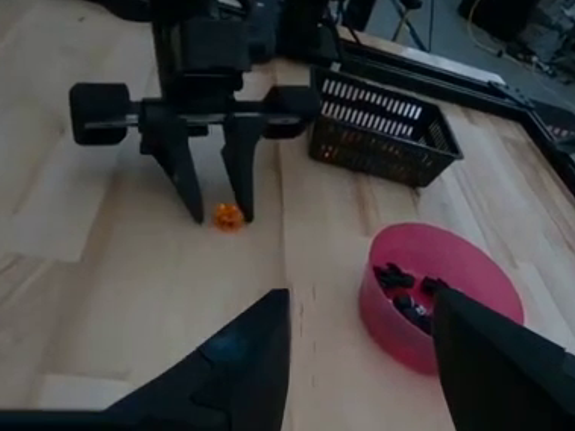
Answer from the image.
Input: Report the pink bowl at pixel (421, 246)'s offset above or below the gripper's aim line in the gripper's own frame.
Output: 4.0 inches down.
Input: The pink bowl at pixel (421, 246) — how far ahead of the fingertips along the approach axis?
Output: 10.6 inches.
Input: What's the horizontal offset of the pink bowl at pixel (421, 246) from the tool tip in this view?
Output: 2.9 inches right.
